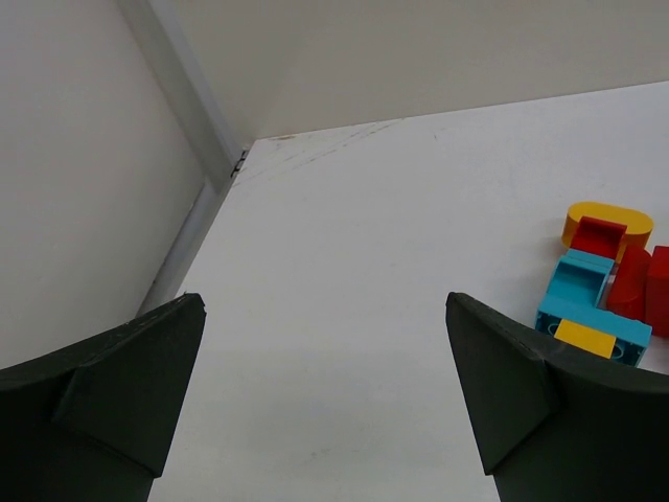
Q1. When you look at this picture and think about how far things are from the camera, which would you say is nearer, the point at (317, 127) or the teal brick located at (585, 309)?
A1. the teal brick located at (585, 309)

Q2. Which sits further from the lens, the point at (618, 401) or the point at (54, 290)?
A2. the point at (54, 290)

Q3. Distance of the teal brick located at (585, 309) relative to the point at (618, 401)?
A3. 24.4 cm

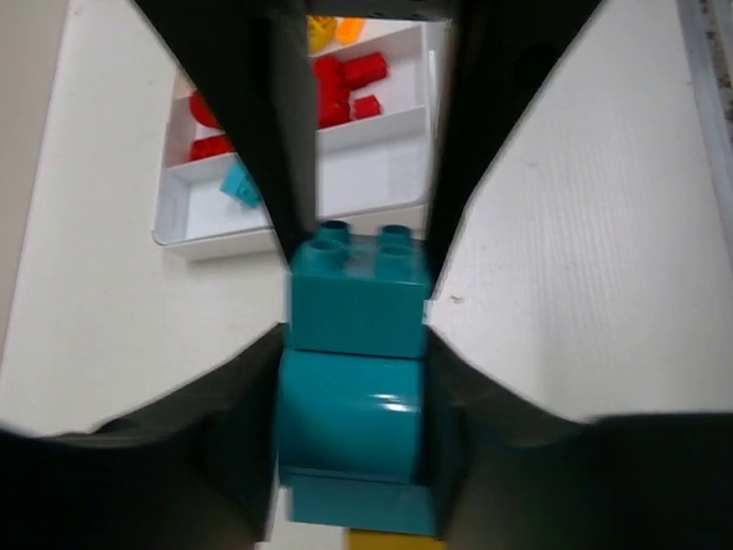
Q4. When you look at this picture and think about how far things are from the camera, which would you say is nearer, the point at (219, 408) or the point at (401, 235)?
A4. the point at (219, 408)

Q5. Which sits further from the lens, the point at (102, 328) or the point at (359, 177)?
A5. the point at (102, 328)

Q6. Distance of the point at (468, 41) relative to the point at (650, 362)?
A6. 30.4 cm

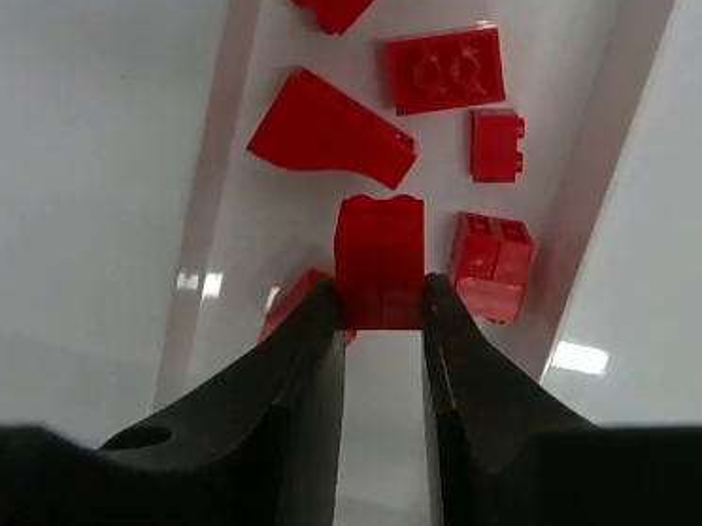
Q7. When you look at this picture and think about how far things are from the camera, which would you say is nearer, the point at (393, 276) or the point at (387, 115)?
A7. the point at (393, 276)

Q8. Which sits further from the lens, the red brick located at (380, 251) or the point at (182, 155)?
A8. the point at (182, 155)

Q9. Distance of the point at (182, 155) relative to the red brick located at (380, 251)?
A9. 6.1 cm

